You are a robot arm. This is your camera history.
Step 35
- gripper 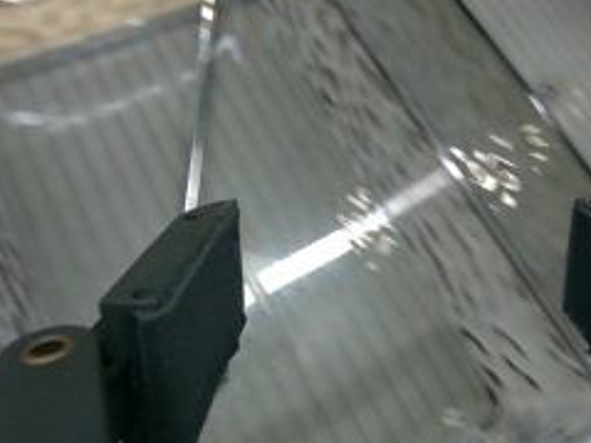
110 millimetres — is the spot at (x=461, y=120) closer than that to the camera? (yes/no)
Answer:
No.
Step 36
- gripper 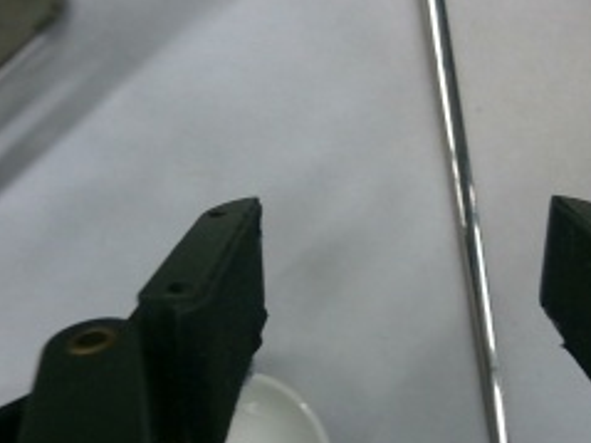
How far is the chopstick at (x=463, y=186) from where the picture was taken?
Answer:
Around 157 millimetres.
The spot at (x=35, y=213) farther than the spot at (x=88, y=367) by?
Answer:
Around 91 millimetres.
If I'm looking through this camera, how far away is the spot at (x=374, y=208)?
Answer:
Around 157 millimetres.
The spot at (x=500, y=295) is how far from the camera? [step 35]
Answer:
Around 186 millimetres.
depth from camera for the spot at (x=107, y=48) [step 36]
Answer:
Around 157 millimetres.
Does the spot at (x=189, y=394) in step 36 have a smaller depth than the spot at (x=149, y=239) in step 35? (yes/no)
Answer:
Yes.
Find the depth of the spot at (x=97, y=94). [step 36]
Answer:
Around 157 millimetres.
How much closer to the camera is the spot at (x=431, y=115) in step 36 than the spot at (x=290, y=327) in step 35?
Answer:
74 millimetres.
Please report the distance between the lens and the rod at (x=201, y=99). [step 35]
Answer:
Around 267 millimetres.
